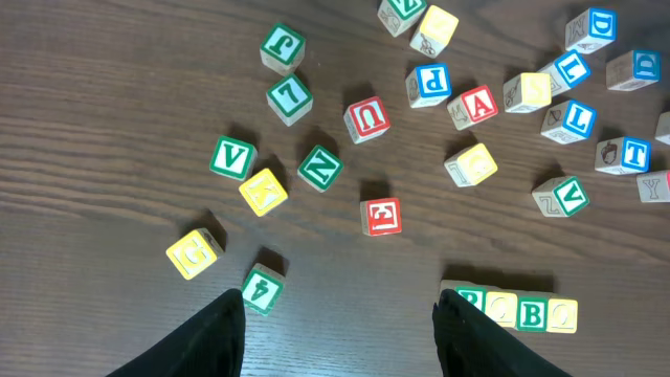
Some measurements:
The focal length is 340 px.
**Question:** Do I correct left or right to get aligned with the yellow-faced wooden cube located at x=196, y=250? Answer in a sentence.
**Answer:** To center on the yellow-faced wooden cube located at x=196, y=250, the arm must translate left.

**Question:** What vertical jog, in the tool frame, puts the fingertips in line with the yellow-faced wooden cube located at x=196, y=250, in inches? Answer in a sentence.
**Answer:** The up/down offset of the yellow-faced wooden cube located at x=196, y=250 from the tool axis, in the tool frame, is 3.7 in down.

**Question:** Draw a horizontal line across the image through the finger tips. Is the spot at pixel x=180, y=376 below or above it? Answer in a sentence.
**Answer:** In the image, the spot at pixel x=180, y=376 is below the finger tips.

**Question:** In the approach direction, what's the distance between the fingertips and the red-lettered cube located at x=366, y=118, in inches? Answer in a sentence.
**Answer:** Along the gripper's pointing direction, the red-lettered cube located at x=366, y=118 lies ahead of the fingertips by 8.9 in.

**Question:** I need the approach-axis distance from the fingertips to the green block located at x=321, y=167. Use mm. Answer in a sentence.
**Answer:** Depth-wise, along the approach, the green block located at x=321, y=167 lies in front of the fingers by 199 mm.

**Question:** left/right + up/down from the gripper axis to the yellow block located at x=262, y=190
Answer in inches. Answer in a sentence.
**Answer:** In the gripper's own frame, pointing the fingers straight at the yellow block located at x=262, y=190 calls for a shift of 2.5 in left and 2.1 in down.

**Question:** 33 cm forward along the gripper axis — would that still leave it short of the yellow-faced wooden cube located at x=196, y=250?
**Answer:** No

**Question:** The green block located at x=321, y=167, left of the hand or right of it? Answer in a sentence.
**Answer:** To reach the green block located at x=321, y=167, the hand has to go left.

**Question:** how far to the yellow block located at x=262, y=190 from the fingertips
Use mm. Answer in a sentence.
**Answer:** The straight-line distance between the gripper tips and the yellow block located at x=262, y=190 is 201 mm.

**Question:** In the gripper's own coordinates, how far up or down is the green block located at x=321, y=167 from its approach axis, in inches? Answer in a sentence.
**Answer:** The up/down move of the end effector in its own frame that lines it up with the green block located at x=321, y=167 is 1.5 in down.

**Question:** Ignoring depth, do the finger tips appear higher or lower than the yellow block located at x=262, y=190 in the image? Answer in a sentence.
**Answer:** The finger tips are lower in the image.

